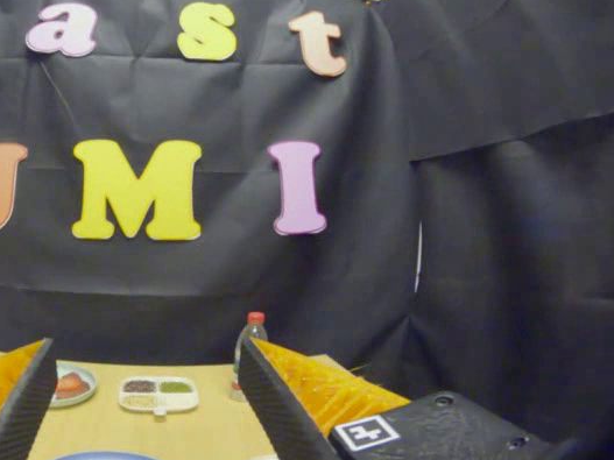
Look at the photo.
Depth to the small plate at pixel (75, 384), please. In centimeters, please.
61.7
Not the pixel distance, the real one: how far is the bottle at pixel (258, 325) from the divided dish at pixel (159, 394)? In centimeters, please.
26.8
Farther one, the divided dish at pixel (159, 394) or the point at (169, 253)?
point at (169, 253)
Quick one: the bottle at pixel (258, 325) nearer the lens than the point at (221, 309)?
Yep.
